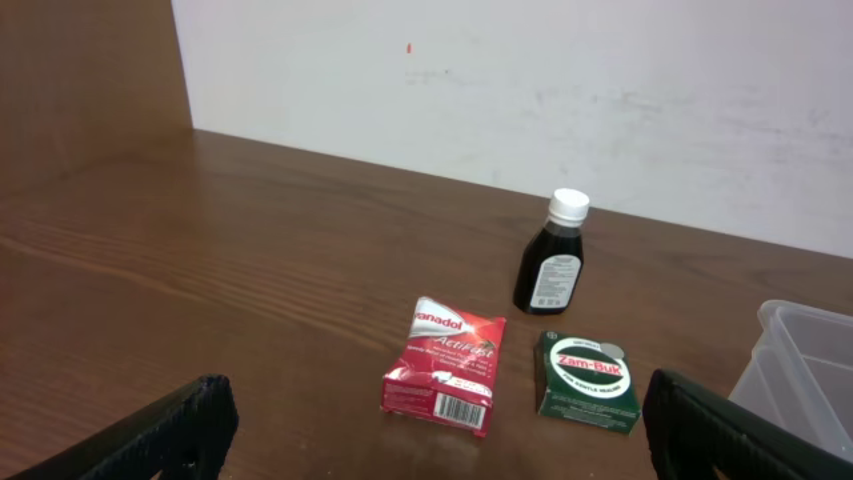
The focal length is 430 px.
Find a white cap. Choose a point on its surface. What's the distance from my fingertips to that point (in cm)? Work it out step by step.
Where the fingertips would meet: at (426, 394), depth ≈ 9.5 cm
White cap: at (569, 200), depth ≈ 33.5 cm
Ahead = object depth - fingertip depth = 33.5 - 9.5 = 24.0 cm
Right of the fingertips ≈ 10.9 cm
Down from the fingertips ≈ -6.5 cm
Total distance = sqrt(ahead^2 + right^2 + down^2) = sqrt(24.0^2 + 10.9^2 + (-6.5)^2) = 27.1 cm
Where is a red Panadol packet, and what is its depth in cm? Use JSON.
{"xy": [440, 378], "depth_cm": 26.7}
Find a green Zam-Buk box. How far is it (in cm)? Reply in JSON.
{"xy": [584, 387], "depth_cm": 28.6}
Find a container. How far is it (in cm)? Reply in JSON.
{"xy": [795, 384], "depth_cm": 20.6}
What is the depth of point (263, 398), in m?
0.285
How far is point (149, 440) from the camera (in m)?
0.068
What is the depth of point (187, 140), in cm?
66.1
